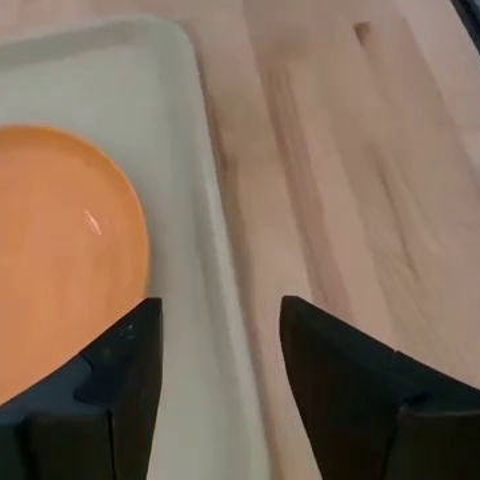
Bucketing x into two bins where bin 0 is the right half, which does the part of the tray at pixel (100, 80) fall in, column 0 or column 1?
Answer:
column 1
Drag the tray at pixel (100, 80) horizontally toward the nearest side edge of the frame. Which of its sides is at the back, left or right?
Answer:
right
